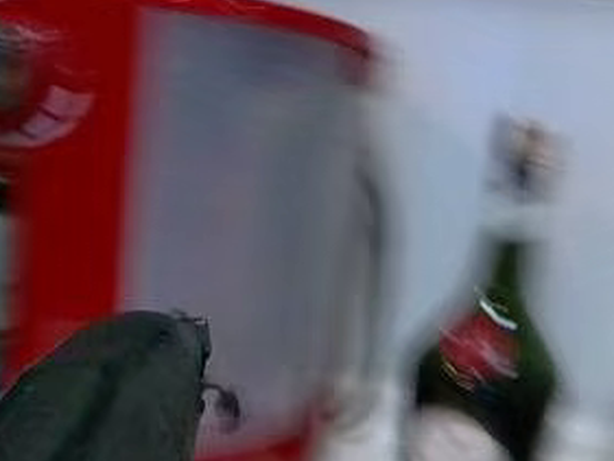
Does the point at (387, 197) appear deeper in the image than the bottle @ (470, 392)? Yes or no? Yes
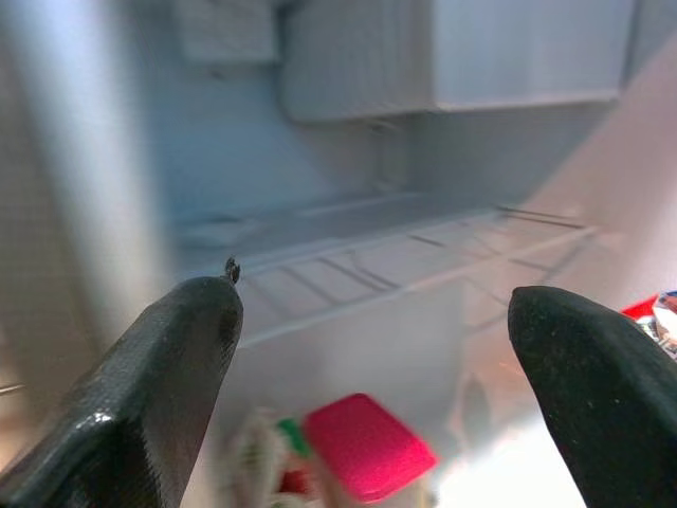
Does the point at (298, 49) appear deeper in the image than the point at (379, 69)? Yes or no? Yes
